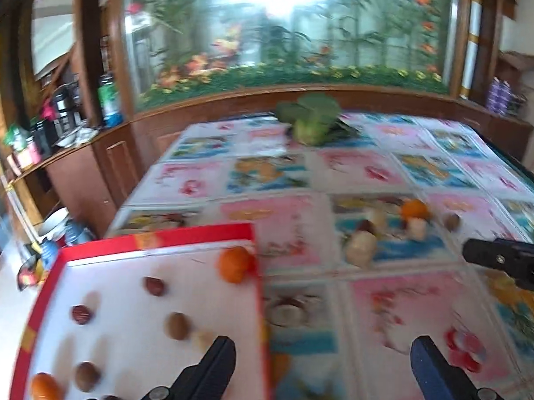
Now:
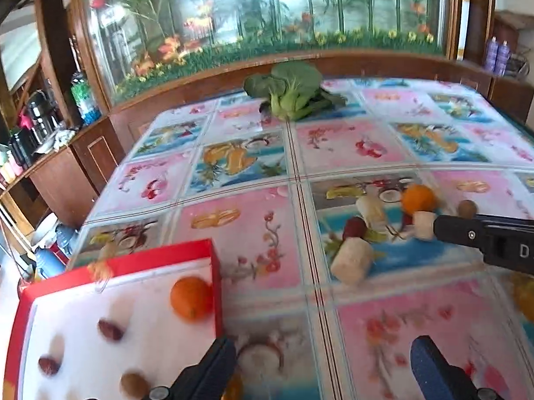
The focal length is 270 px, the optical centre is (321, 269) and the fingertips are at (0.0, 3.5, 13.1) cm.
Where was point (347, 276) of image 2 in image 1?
[357, 261]
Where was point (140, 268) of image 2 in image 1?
[187, 242]
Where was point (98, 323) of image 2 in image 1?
[141, 282]
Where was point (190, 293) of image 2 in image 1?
[239, 258]
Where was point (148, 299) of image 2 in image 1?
[192, 266]
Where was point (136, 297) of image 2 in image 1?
[180, 264]
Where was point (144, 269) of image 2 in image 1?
[191, 242]
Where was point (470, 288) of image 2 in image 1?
[452, 276]
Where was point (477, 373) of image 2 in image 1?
[459, 336]
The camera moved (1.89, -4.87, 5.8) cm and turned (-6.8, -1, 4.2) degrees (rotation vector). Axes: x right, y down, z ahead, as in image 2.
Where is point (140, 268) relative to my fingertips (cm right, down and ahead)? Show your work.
In image 1: (187, 242)
Lens distortion: significant, but it mostly cancels in the depth
Without the rotation = (187, 242) rotated by (6.8, 1, -4.2) degrees = (188, 219)
Disparity in y = 219 - 268 = -49 px
Pixels from centre = 219 - 269 = -50 px
Depth = (focal length * move down - pixels from centre * move ahead) / disparity = (270 * (-4.87) - (-50) * 5.8) / (-49) = (-1314.9 - (-290)) / (-49) = -1024.9 / (-49) = 20.9 cm
Right of the camera ≈ -16.7 cm
Down from the camera ≈ -0.1 cm
Offset = (right, down, depth) - fingertips = (-16.7, -0.1, 20.9) - (0.0, 3.5, 13.1) = (-16.7, -3.6, 7.8) cm
Between the fingers? no
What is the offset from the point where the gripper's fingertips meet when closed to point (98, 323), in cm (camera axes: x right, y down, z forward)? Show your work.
In image 1: (141, 282)
Lens distortion: too large to triangulate
Estimated depth ≈ 16.3 cm
Right of the camera ≈ -18.5 cm
Down from the camera ≈ 4.4 cm
Offset = (right, down, depth) - fingertips = (-18.5, 4.4, 16.3) - (0.0, 3.5, 13.1) = (-18.5, 0.9, 3.2) cm
Between the fingers? no
